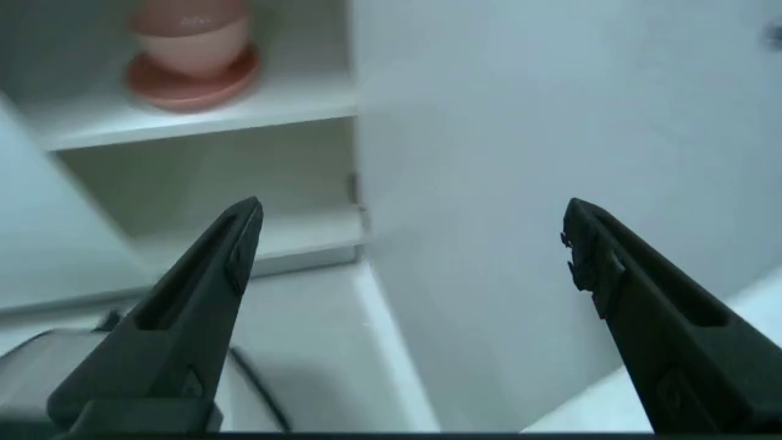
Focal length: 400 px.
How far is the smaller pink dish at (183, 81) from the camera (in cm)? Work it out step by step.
Physical size ≈ 15.1 cm
Endpoints: (129, 86), (254, 76)
Apparent size = √((254 - 129)² + (86 - 76)²) = 125 px
Distance from the camera = focal length × physical size / apparent size = 400 × 15.1 / 125 = 48.3 cm
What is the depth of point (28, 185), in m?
0.469
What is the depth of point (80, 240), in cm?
56.3
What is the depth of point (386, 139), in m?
0.447
